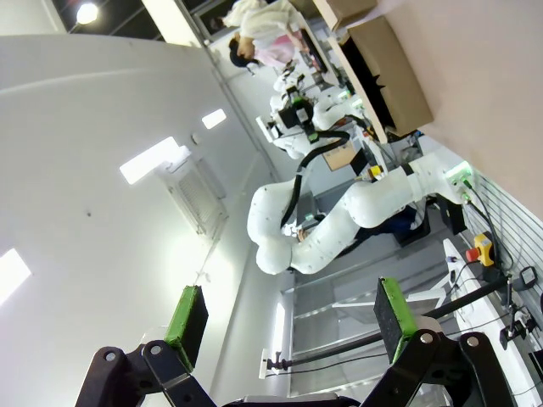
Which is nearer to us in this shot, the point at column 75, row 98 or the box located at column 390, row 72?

The box located at column 390, row 72 is nearer the lens.

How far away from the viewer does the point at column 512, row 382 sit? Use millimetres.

I'd say 570 millimetres.

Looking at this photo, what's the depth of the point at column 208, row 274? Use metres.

Around 2.741 metres.

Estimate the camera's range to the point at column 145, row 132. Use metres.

Looks like 2.846 metres.

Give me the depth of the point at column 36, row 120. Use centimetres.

The point at column 36, row 120 sits about 161.8 centimetres away.

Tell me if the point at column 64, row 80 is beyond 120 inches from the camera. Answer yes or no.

no

